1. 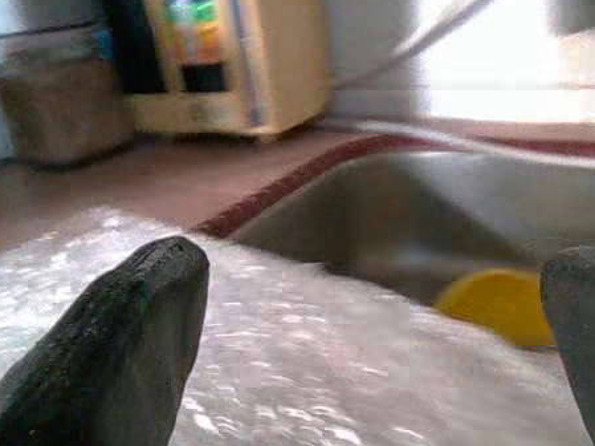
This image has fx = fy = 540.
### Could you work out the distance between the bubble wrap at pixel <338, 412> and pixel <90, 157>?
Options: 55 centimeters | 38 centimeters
55 centimeters

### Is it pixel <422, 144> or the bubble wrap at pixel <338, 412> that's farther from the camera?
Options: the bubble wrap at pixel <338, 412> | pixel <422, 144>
pixel <422, 144>

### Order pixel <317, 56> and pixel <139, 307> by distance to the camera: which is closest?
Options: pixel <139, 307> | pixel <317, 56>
pixel <139, 307>

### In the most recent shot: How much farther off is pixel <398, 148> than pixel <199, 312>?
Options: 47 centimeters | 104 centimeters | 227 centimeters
47 centimeters

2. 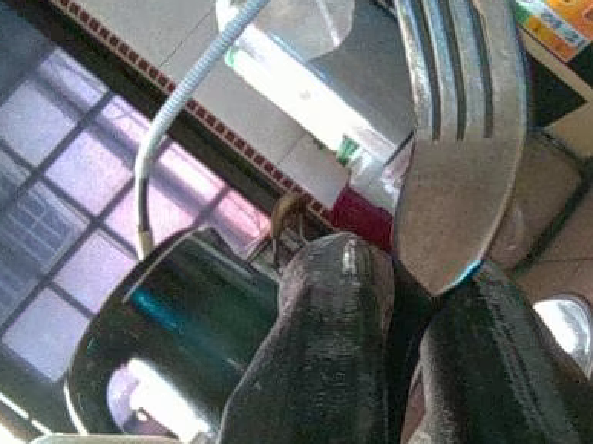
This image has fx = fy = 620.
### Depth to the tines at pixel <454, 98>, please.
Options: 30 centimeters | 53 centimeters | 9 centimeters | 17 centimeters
9 centimeters

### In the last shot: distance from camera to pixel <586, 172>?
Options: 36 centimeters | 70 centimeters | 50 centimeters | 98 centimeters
50 centimeters

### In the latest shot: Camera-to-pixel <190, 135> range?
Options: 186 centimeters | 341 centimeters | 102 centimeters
102 centimeters

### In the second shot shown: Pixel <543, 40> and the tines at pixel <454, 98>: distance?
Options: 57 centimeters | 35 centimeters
35 centimeters

